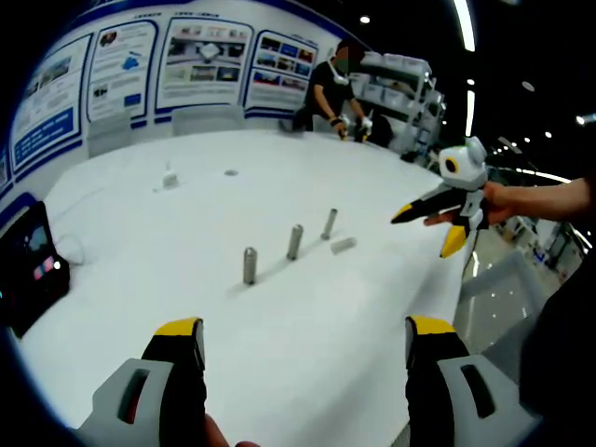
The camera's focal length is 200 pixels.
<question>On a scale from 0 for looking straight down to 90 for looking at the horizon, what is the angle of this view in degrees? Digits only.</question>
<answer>56</answer>
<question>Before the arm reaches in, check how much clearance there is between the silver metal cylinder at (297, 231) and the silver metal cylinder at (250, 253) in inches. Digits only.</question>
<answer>2.6</answer>
